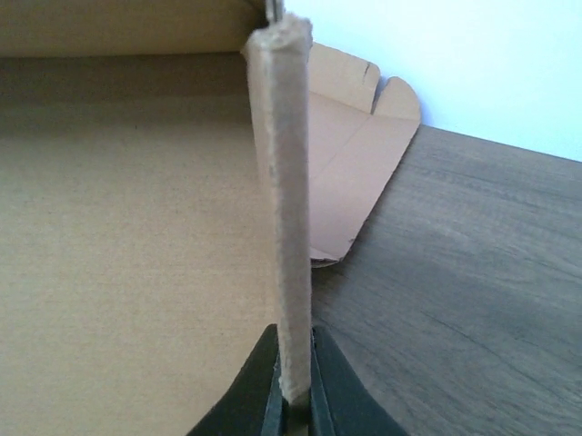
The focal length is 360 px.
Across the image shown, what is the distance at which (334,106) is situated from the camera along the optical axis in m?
0.437

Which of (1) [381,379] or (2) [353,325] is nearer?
(1) [381,379]

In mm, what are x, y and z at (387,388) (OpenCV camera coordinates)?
(53, 93, 191)

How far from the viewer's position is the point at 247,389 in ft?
0.201

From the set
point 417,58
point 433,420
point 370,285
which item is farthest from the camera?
point 417,58

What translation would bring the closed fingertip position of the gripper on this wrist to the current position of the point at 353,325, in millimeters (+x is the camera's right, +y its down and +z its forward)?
(38, 33, 127)

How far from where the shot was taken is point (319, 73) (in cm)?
44.6

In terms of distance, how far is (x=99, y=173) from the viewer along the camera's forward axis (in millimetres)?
128

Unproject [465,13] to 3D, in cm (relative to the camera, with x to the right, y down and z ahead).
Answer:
(18.3, -21.3, 36.4)

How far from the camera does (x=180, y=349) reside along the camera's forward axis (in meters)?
0.131

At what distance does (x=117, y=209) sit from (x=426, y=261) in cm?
21.2

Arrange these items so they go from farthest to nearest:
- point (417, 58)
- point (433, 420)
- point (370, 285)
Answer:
point (417, 58), point (370, 285), point (433, 420)

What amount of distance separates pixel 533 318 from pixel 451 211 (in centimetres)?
10.8

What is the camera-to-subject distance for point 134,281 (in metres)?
0.130

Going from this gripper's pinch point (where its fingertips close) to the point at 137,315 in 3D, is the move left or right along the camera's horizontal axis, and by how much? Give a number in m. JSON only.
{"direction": "left", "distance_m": 0.058}

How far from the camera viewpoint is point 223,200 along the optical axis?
0.125 metres

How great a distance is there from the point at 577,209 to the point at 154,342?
341mm

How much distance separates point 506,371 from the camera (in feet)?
0.638

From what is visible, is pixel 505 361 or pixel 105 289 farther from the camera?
pixel 505 361

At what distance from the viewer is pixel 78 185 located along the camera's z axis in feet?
0.422

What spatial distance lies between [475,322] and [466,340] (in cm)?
1.5

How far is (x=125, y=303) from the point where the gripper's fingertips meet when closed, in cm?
7.2

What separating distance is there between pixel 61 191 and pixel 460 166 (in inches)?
13.45

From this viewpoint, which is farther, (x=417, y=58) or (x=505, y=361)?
(x=417, y=58)

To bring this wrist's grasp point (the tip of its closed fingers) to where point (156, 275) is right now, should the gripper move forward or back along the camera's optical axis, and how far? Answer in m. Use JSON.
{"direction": "forward", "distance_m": 0.034}

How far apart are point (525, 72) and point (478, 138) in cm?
7.6

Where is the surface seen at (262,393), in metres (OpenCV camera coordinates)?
(-0.005, 0.030, 0.060)
